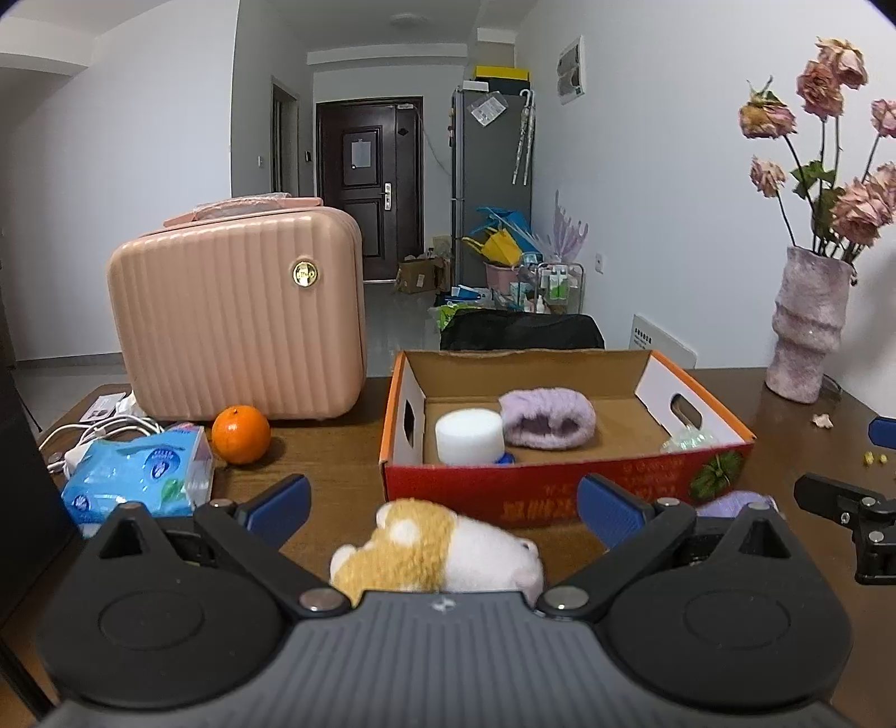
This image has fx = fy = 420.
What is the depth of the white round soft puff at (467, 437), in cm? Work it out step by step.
True size ≈ 5.8 cm
Edge pixels: (436, 440), (502, 434)
Size in the image = sqrt((502 - 436)^2 + (440 - 434)^2) = 66 px
Depth = focal length * true size / size in the image = 420 * 5.8 / 66 = 36.9 cm
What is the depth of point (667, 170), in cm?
115.5
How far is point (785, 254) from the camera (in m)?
0.705
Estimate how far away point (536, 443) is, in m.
0.418
